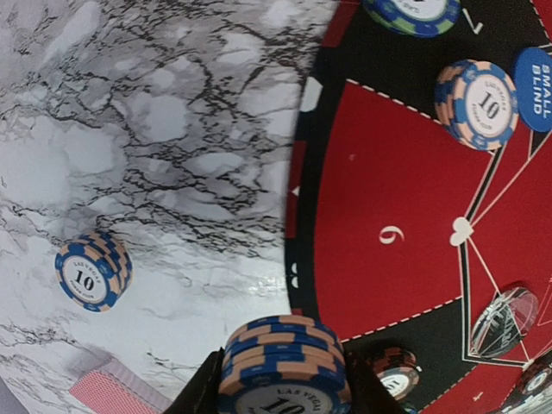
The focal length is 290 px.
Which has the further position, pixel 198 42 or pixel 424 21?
pixel 198 42

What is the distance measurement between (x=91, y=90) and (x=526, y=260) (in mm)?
274

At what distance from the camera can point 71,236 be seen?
0.444 ft

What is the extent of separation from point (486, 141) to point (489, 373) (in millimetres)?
212

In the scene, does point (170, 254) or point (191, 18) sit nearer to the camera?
point (191, 18)

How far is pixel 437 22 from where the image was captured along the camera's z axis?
86 millimetres

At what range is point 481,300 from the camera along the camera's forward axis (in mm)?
154

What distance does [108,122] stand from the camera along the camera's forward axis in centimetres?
11.7

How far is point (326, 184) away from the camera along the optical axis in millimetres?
127

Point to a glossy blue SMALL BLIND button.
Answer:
(535, 85)

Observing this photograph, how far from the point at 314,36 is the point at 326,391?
0.130m

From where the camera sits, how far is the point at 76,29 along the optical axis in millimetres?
100

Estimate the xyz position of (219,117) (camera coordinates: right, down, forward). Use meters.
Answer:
(-0.027, -0.041, 0.119)

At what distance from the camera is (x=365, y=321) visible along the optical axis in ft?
0.504

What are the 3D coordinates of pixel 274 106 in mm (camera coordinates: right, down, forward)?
(-3, -45, 118)

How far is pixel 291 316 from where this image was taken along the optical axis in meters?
0.083

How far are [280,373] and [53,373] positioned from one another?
0.256 meters

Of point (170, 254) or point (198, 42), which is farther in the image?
point (170, 254)

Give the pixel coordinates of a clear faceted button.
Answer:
(504, 321)
